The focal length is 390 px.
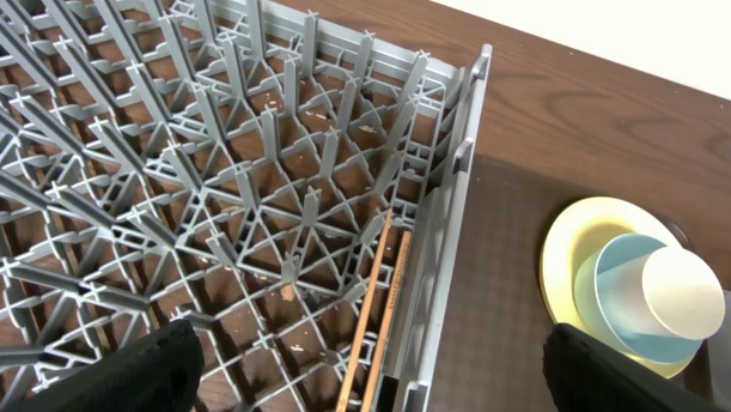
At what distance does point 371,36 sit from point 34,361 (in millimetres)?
369

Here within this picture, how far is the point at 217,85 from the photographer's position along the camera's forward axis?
38.8 centimetres

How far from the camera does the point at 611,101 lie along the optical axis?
50.5 centimetres

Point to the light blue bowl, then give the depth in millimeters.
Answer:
(625,252), 364 millimeters

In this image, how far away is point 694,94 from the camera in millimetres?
539

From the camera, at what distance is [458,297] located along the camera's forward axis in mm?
371

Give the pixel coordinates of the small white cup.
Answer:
[680, 292]

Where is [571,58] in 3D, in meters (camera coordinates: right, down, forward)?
(0.280, -0.201, 0.519)

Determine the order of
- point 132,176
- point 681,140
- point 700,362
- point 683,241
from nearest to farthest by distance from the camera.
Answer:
point 132,176 → point 700,362 → point 683,241 → point 681,140

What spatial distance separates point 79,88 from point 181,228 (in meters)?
0.17

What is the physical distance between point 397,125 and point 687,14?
389 mm

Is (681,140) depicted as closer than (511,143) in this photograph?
No

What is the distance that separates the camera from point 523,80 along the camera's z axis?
1.604 feet

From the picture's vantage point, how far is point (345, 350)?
331mm

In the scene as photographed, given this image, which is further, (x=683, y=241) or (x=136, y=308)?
(x=683, y=241)

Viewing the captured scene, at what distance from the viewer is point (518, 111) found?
1.539ft

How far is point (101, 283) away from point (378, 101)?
0.31 m

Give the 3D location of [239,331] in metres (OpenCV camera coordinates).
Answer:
(-0.105, 0.105, 0.328)

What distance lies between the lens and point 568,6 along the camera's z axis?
469 mm
